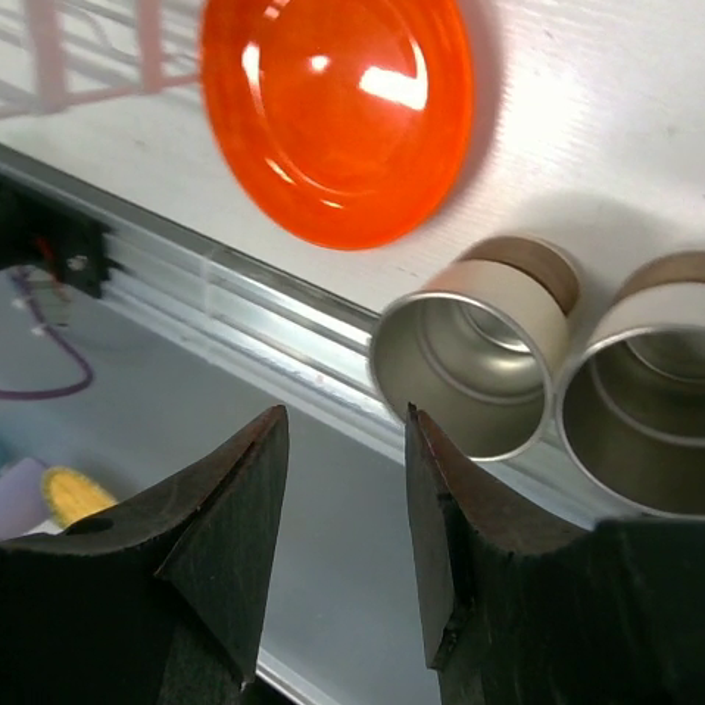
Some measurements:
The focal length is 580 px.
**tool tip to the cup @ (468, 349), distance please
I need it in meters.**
approx 0.15m

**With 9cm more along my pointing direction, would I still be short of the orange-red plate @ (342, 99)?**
yes

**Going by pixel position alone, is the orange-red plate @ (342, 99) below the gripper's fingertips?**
no

